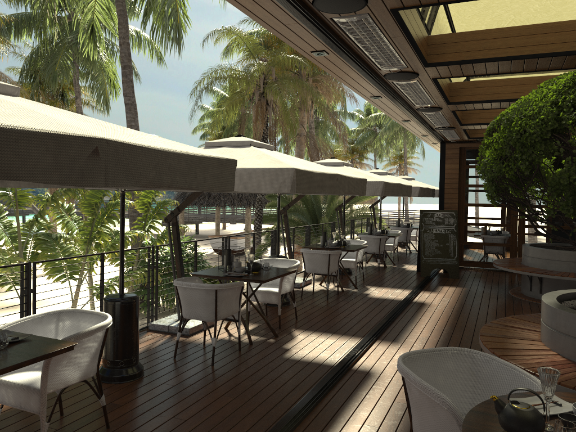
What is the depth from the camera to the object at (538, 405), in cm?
212.6
